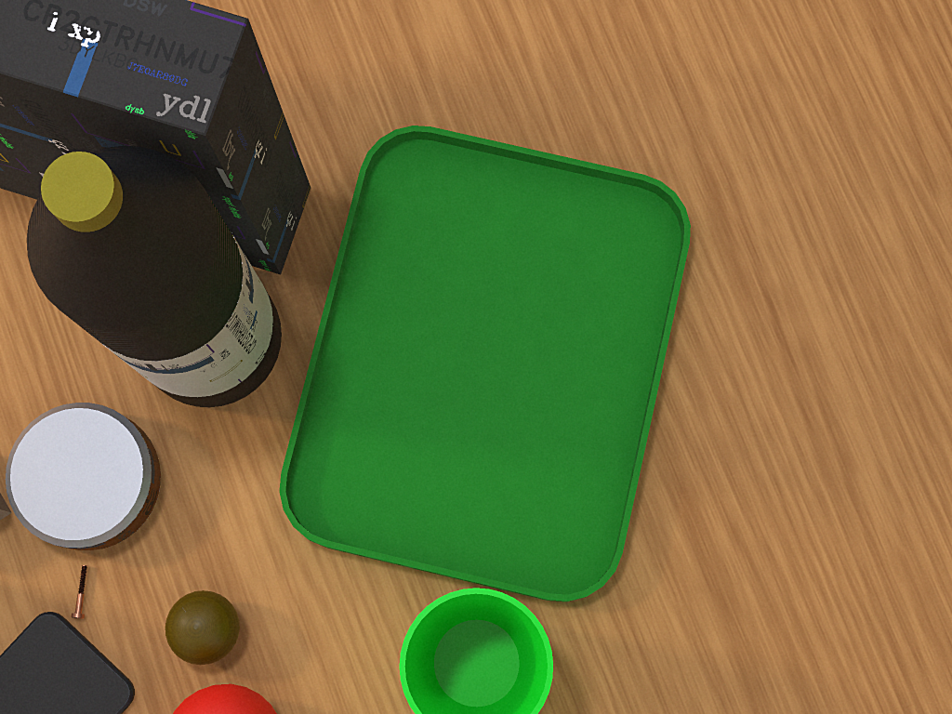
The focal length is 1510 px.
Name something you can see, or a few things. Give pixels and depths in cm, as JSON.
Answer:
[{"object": "can", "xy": [83, 477], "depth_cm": 87.6}, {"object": "bolt", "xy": [80, 595], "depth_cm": 89.2}]

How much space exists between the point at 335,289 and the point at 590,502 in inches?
7.88

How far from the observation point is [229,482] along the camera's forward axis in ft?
2.986

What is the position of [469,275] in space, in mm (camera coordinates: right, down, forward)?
(-4, -50, 930)

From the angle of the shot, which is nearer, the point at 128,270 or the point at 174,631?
the point at 128,270

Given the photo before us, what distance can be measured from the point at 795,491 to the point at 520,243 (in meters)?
0.225

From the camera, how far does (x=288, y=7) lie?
3.171ft

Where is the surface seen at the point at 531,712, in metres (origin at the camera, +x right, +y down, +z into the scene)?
(0.029, 0.184, 0.781)

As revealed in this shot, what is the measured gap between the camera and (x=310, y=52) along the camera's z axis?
96.1cm

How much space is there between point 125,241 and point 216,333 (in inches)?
4.86

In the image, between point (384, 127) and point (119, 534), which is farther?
point (384, 127)

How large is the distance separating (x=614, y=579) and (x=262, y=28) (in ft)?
1.348

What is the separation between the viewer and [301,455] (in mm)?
910

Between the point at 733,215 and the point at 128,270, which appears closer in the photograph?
the point at 128,270

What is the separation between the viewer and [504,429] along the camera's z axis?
35.93 inches

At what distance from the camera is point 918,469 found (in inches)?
35.86

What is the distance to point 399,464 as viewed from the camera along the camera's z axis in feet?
2.982

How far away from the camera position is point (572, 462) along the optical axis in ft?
2.982
